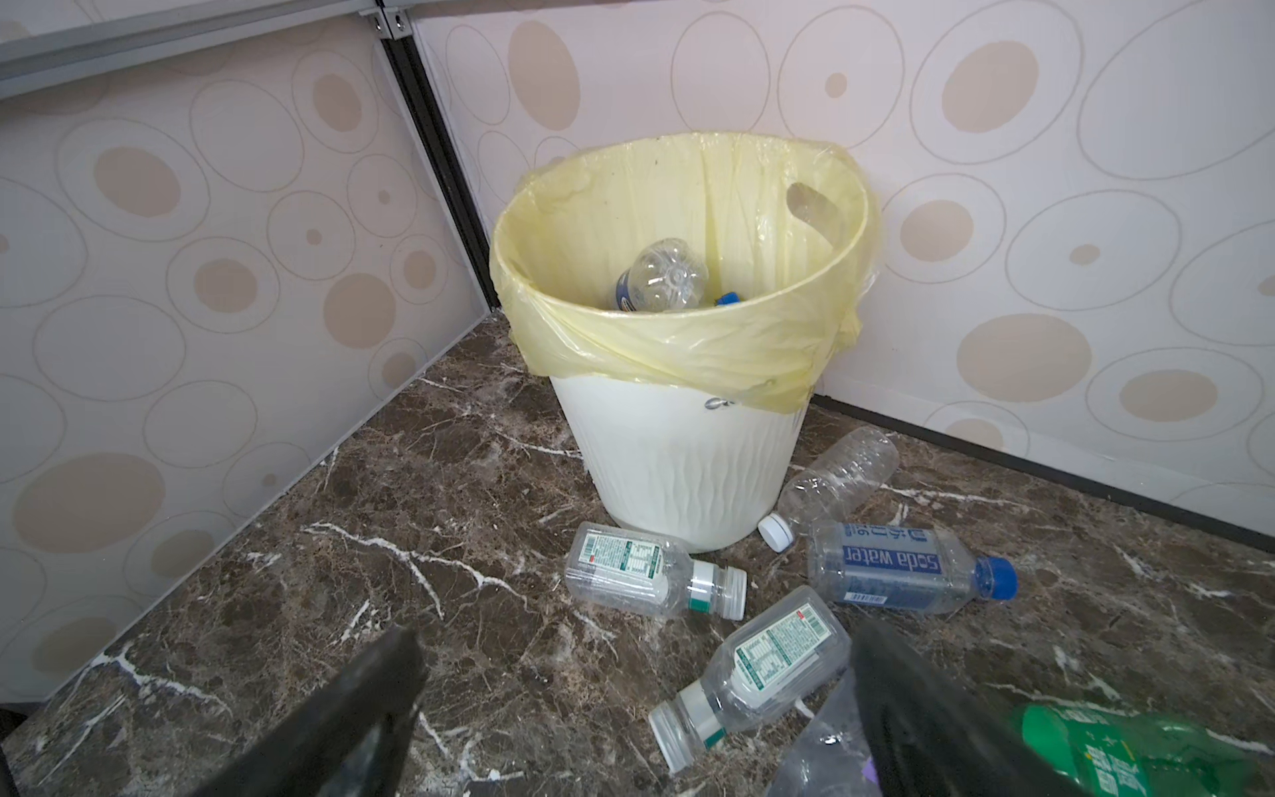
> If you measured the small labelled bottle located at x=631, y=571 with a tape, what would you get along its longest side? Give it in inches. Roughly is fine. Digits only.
6
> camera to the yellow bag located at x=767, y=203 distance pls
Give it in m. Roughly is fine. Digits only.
0.41
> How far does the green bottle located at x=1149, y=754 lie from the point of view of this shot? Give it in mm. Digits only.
279
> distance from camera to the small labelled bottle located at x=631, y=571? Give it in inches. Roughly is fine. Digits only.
15
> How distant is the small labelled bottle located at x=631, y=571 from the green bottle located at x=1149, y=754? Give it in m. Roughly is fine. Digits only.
0.35
